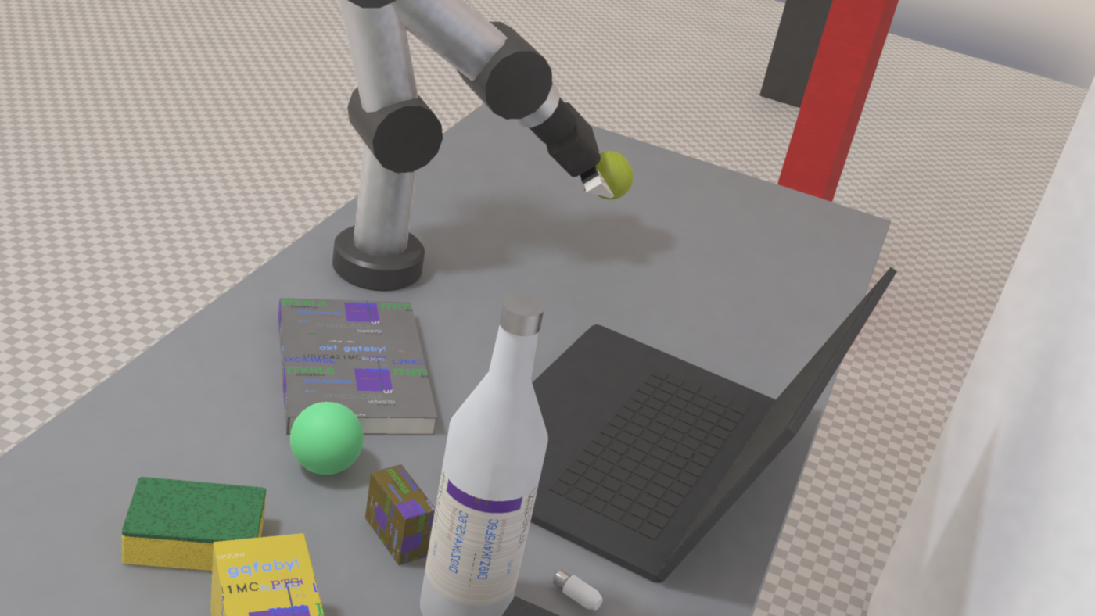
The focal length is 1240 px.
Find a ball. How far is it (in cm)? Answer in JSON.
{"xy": [326, 438], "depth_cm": 110.8}
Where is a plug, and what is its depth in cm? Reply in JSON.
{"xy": [578, 590], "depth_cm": 105.6}
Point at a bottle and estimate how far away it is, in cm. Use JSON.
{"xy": [489, 478], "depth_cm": 91.8}
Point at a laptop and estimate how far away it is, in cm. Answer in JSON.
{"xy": [662, 442], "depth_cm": 126.1}
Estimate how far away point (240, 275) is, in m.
2.722
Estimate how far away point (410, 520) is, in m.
1.041
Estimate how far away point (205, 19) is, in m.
3.973
